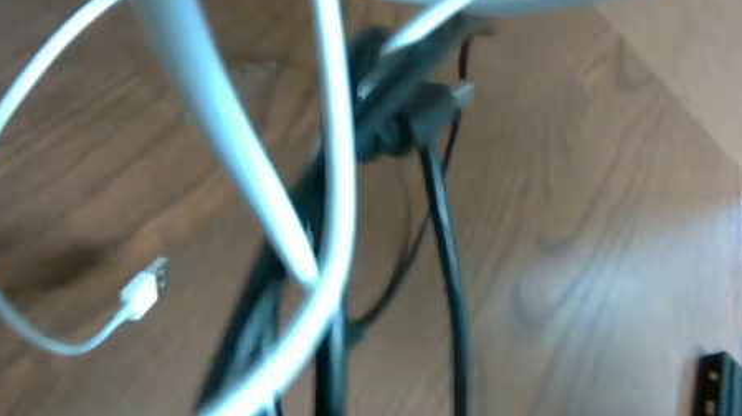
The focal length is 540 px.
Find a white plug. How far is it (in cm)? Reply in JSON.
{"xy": [141, 294], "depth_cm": 24.6}
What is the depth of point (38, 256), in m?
0.23
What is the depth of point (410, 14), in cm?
44.5
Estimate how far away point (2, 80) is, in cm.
25.2
